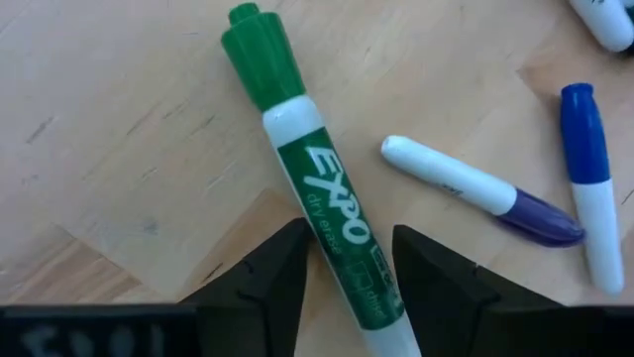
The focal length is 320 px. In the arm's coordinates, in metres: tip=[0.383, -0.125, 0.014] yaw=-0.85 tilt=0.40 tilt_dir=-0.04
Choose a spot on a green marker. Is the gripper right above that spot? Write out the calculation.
Green marker: at (308, 193)
Where the gripper would land: (349, 237)
Gap right in the image: about -0.018 m
Gap up in the image: about 0.017 m
Image right, in the arm's axes = (cos(yaw), sin(yaw)) = (cos(-0.85), sin(-0.85)) = (0.660, -0.751)
Image up, in the arm's axes = (-sin(yaw), cos(yaw)) = (0.751, 0.660)
Move = gap right * image right + gap up * image up = -0.018 * (0.660, -0.751) + 0.017 * (0.751, 0.660) = (0.001, 0.025) m
Target = tip + move = (0.383, -0.125) + (0.001, 0.025) = (0.384, -0.100) m
Distance to move = sqrt(0.001^2 + 0.025^2) = 0.025 m
Lined up (within 0.02 m)? 0.025 >= 0.02, so no
